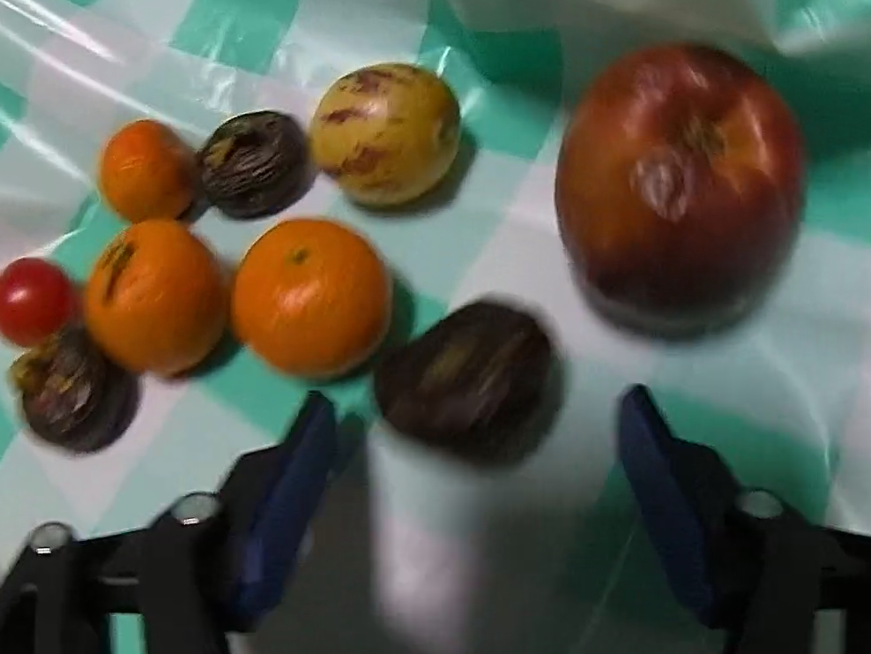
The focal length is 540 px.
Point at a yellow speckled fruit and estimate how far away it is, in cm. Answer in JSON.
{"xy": [385, 131], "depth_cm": 14.6}
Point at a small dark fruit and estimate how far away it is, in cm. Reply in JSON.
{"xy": [253, 163], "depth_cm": 16.7}
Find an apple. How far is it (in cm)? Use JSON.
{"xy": [680, 176], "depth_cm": 10.1}
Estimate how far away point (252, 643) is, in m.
0.10
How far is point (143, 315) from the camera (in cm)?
12.1
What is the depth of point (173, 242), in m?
0.13
